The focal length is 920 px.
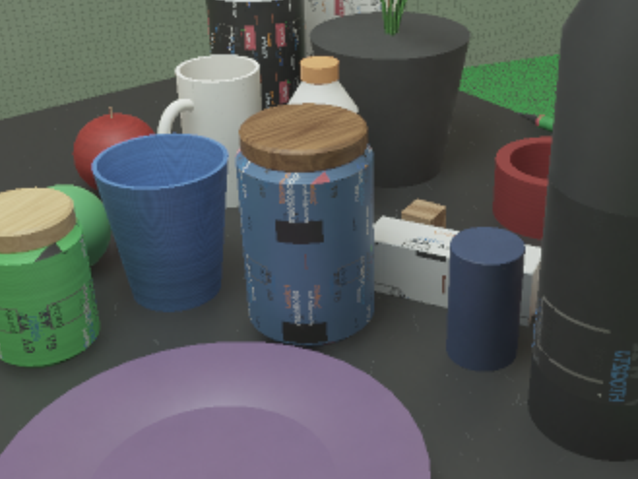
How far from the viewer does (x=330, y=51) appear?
0.757 m

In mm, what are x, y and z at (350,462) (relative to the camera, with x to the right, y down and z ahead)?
(17, 122, 508)

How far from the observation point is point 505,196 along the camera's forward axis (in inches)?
28.93

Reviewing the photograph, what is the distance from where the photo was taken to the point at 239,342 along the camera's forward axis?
597 millimetres

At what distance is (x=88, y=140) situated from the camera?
0.785 m

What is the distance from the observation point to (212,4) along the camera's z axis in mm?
809

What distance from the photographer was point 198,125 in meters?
0.760

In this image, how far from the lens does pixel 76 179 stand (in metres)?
0.853

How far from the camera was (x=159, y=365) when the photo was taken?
581mm

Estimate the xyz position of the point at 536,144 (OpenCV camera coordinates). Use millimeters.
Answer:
(186, -81, 775)

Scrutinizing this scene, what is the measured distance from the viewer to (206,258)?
25.37 inches
